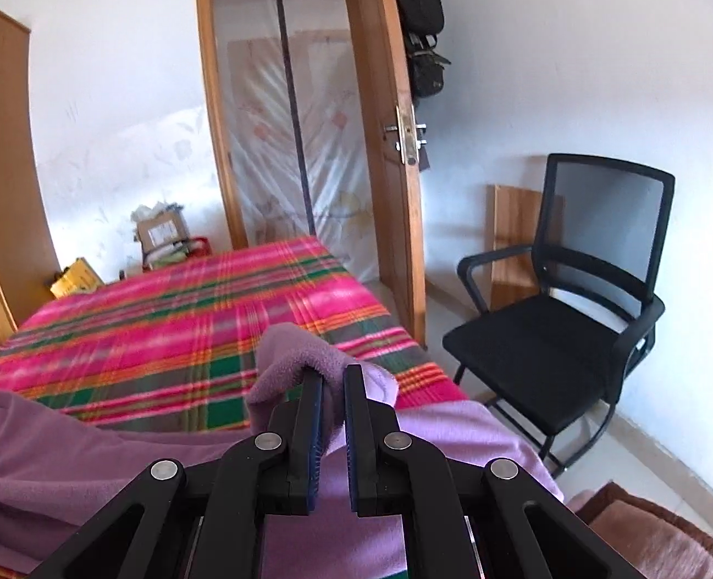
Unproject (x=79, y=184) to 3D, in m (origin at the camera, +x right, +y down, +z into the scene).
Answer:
(-1.305, -0.498, 1.154)

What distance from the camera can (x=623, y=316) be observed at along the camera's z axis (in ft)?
2.447

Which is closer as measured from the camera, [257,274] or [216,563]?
[216,563]

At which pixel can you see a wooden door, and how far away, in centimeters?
[388,128], 94.3 centimeters

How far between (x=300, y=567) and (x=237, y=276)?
535mm

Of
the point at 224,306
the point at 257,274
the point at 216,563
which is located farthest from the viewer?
the point at 257,274

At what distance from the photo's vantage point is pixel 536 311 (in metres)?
0.920

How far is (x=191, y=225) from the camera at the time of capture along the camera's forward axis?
1.440 m

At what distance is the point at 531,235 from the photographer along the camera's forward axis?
1.074 m

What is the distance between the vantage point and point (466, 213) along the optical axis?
1437mm

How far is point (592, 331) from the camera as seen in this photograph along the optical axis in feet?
2.569

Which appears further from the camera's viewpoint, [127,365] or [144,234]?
[144,234]

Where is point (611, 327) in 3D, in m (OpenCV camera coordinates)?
(0.778, 0.115, 0.818)

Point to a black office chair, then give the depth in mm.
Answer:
[575,304], 950 mm

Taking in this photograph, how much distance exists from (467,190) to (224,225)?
1.124m

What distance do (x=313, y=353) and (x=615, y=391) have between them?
0.735 meters

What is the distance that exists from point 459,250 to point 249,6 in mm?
1772

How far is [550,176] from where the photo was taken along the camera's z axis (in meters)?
0.864

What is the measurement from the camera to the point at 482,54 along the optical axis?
991 millimetres
